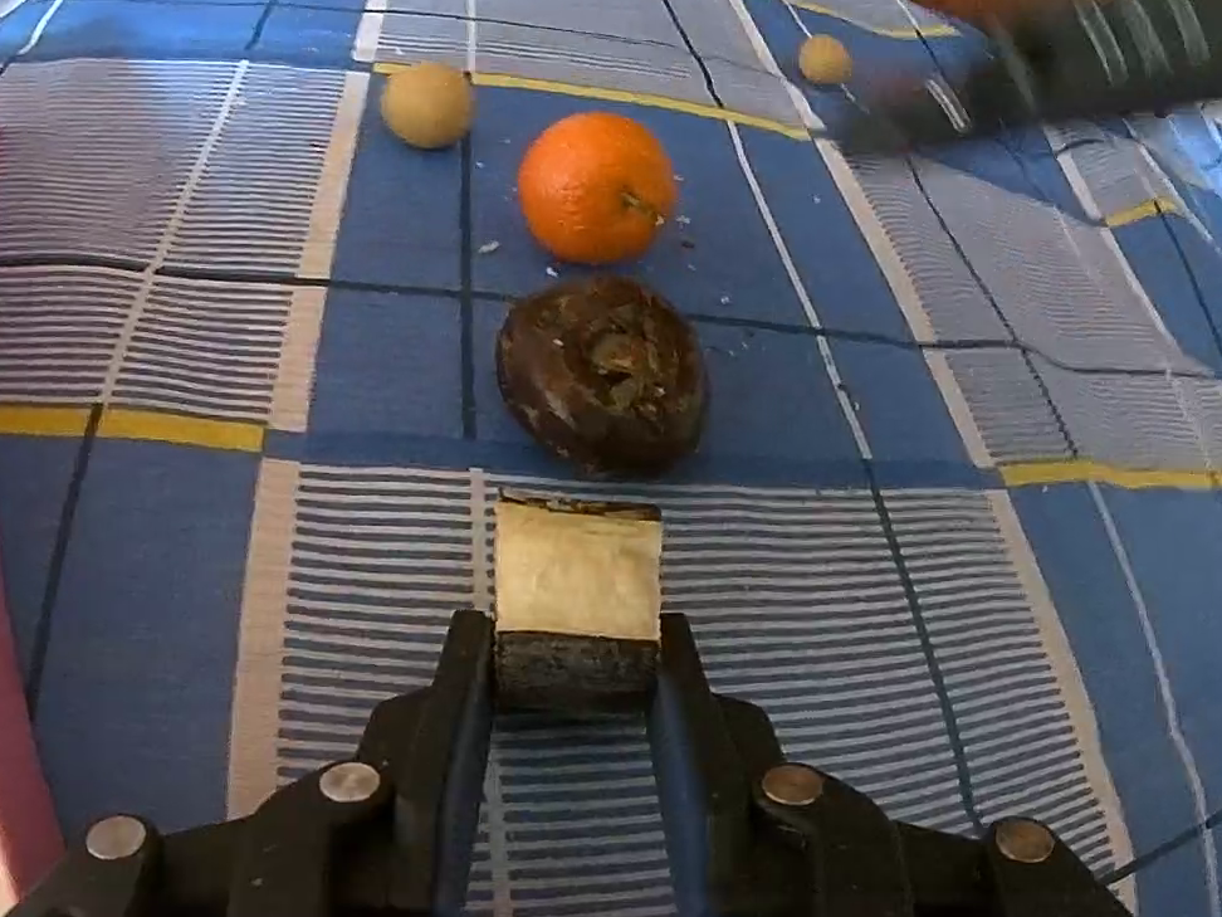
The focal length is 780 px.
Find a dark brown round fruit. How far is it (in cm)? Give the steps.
Location: (595, 364)
Edge pixels: (503, 398), (701, 358)
Apparent span = sqrt((701 - 503)^2 + (398 - 358)^2) = 202 px
Real span ≈ 4.1 cm
Depth = focal length * real span / apparent span = 780 * 4.1 / 202 = 15.8 cm
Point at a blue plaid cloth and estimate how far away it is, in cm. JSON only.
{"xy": [1056, 511], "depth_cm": 18.2}
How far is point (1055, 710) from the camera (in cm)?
14.4
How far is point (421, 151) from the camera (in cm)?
21.6
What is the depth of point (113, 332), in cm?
15.1
